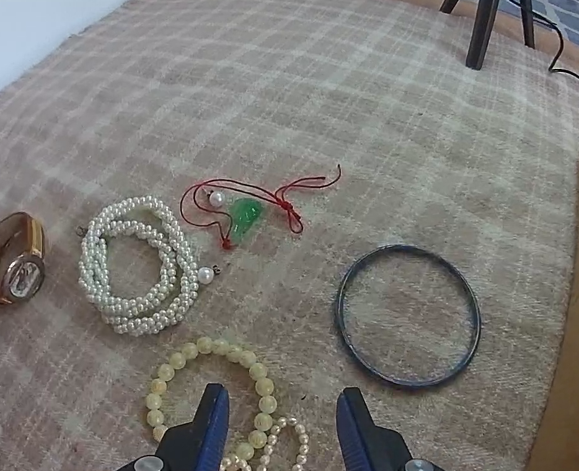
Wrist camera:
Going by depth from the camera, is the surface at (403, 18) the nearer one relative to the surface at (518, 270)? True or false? False
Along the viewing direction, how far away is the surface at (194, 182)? 22.3 centimeters
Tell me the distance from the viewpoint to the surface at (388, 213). 20.1 centimeters
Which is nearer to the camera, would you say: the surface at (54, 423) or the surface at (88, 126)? The surface at (54, 423)
